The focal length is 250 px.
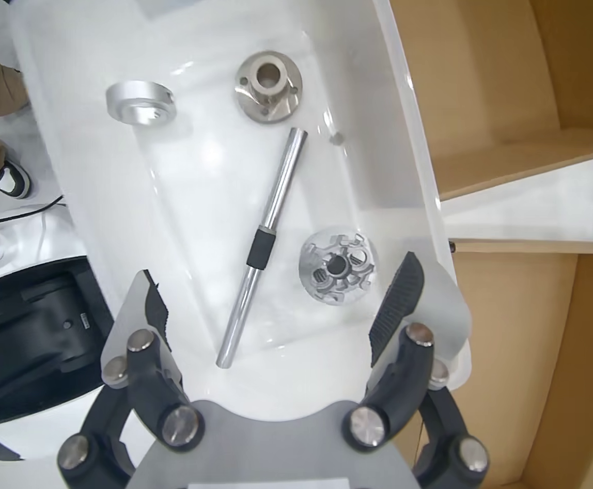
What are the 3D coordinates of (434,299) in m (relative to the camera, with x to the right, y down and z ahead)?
(0.046, 0.019, 0.083)

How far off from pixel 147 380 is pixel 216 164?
18.6 cm

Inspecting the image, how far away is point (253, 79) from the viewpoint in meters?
0.196

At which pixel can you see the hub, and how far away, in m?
[338,268], 0.166 m

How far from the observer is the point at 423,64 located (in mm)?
209

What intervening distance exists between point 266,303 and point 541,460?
379 millimetres

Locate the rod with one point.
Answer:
[261,246]

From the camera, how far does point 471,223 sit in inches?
9.61

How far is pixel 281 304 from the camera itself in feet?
0.772

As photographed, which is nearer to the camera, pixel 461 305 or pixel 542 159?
pixel 461 305

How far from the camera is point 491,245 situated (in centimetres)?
18.6

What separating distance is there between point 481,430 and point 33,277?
813 mm

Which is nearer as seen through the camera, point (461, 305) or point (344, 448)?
point (344, 448)

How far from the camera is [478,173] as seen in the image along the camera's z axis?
6.86 inches

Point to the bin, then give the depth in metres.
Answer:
[190, 189], 0.218 metres

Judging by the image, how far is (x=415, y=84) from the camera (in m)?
0.211

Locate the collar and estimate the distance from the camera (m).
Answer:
[138,101], 0.168 m

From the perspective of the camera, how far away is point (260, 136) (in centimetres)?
21.5

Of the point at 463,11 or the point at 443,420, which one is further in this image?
the point at 463,11

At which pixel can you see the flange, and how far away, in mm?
(269, 88), 198 mm

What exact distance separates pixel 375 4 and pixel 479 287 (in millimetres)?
259

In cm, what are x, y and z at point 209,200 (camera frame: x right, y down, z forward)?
(-7.7, -3.8, 22.0)
